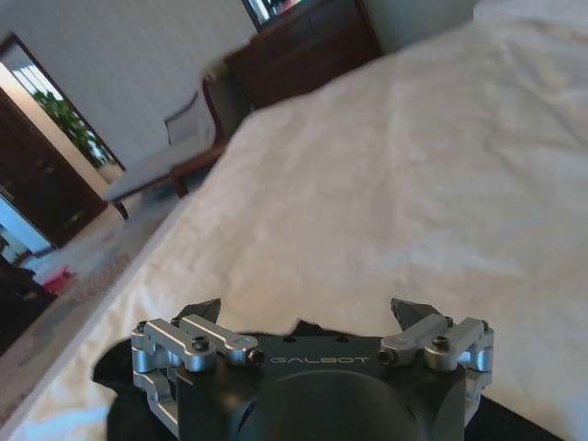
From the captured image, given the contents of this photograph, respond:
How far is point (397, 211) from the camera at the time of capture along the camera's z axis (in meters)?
0.557

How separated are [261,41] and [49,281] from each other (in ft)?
8.915

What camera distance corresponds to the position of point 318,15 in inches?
102.85

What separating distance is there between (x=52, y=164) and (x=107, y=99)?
1.297m

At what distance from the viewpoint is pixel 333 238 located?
0.584 m

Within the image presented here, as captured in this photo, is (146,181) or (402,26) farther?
(146,181)

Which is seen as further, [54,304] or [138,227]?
[138,227]

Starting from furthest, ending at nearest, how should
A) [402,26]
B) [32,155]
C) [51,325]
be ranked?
[32,155] → [402,26] → [51,325]

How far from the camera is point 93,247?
12.004ft

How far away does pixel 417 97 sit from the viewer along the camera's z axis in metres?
0.841

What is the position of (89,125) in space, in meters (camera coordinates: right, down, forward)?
(-2.297, -1.114, 4.119)

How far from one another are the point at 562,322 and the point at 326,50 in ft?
9.176

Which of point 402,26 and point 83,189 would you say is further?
point 83,189

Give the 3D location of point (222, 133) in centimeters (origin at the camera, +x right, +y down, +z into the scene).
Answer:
(-56.0, -74.9, 304.9)

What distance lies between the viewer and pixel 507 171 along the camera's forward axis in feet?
1.659

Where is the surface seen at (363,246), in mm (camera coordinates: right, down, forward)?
(110, 37, 533)

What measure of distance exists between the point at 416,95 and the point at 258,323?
2.174 ft

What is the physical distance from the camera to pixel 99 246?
3.577 m

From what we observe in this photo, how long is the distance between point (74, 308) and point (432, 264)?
285.1cm

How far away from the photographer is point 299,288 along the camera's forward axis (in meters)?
0.528

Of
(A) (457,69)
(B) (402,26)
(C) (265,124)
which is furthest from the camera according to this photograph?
(B) (402,26)

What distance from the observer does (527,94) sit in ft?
2.078

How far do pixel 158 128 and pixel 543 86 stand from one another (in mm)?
3912
